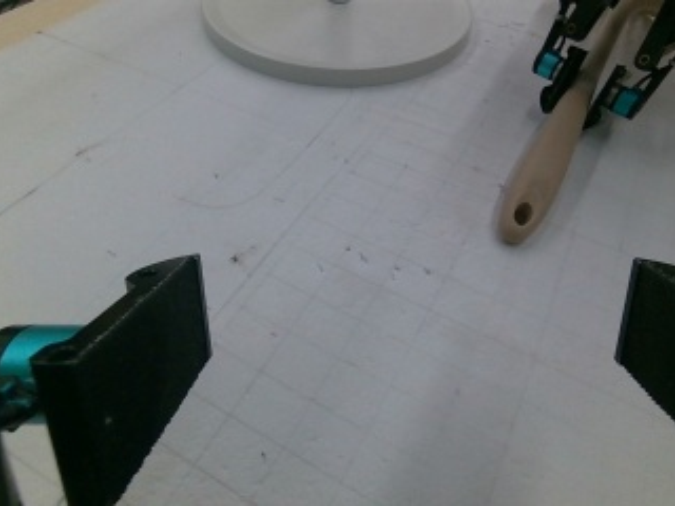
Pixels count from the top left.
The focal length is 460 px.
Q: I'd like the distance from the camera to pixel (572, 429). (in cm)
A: around 16.6cm
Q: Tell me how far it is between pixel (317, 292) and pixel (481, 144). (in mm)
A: around 141mm
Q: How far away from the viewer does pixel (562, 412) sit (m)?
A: around 0.170m
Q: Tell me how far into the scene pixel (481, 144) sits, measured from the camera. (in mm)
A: around 268mm
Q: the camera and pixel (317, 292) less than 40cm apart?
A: yes
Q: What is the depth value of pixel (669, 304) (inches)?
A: around 3.1in
